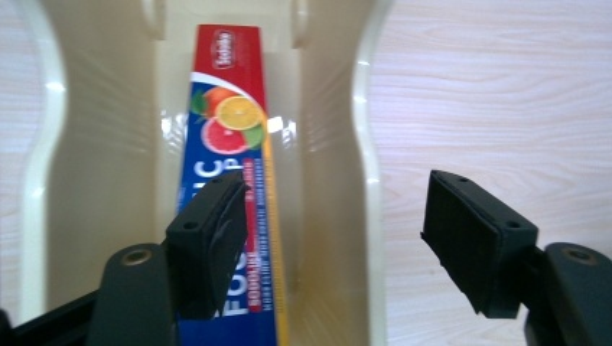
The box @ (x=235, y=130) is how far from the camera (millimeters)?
201 millimeters.
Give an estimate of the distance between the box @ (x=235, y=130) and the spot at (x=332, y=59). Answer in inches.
3.3 inches.
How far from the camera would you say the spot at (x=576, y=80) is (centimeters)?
39.3 centimeters.
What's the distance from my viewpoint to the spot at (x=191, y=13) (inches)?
11.9 inches.
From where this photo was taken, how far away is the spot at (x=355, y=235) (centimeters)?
17.9 centimeters.
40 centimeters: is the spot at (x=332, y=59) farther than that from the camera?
No.
